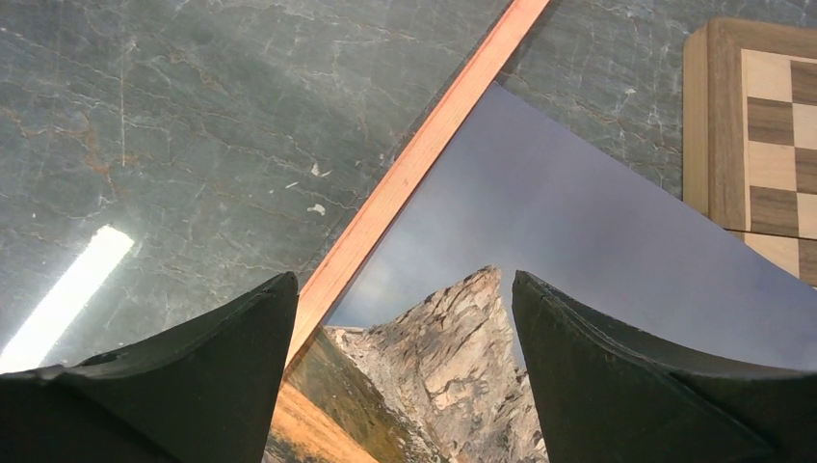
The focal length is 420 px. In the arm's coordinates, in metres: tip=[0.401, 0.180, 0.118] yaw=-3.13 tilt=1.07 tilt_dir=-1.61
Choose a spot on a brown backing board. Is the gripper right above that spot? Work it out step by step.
Brown backing board: pixel (355, 243)
Going straight down, the gripper lands at: (390, 292)
Gap right in the picture ≈ -0.021 m
Gap up in the picture ≈ 0.028 m
Picture right, in the arm's axes = (cos(yaw), sin(yaw)) = (cos(-3.13), sin(-3.13)) = (-1.000, -0.012)
Picture up, in the arm's axes = (-sin(yaw), cos(yaw)) = (0.012, -1.000)
Move = gap right × picture right + gap up × picture up = -0.021 × (-1.000, -0.012) + 0.028 × (0.012, -1.000) = (0.021, -0.028) m
Target = tip + move = (0.401, 0.180) + (0.021, -0.028) = (0.422, 0.152) m
Distance to move = √(0.021² + (-0.028)²) = 0.035 m
Lined up (within 0.02 m)? 0.035 ≥ 0.02, so no
